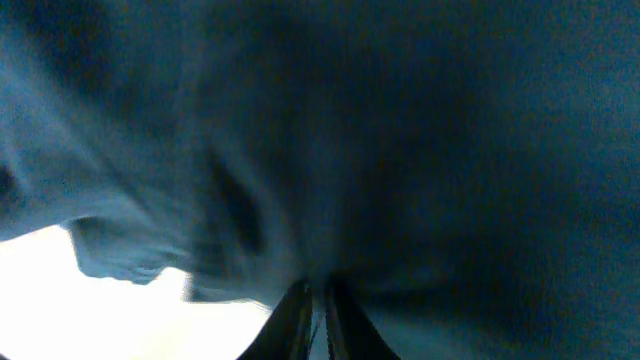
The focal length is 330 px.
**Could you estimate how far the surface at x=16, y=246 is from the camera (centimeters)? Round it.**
25 centimeters

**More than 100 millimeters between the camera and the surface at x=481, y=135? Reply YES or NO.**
NO

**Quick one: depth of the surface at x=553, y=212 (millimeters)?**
76 millimeters

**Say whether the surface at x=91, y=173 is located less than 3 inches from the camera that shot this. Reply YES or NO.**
NO

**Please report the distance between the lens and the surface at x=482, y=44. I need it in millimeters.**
68 millimeters

